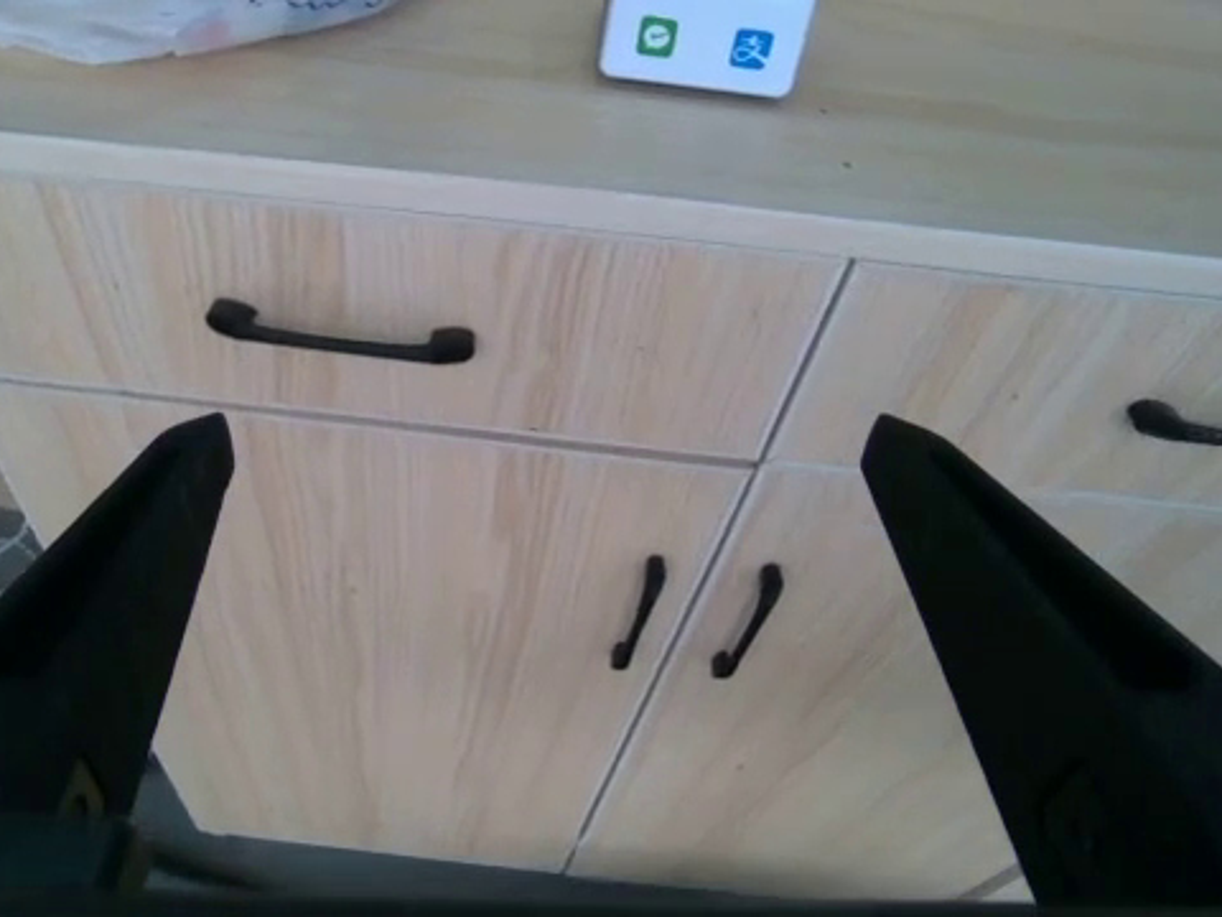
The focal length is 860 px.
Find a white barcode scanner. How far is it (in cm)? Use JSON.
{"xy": [724, 47], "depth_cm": 40.3}
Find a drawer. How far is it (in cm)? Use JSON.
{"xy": [642, 334], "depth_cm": 40.0}
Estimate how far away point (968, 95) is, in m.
0.447
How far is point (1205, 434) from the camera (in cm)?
40.4
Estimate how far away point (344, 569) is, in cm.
57.0
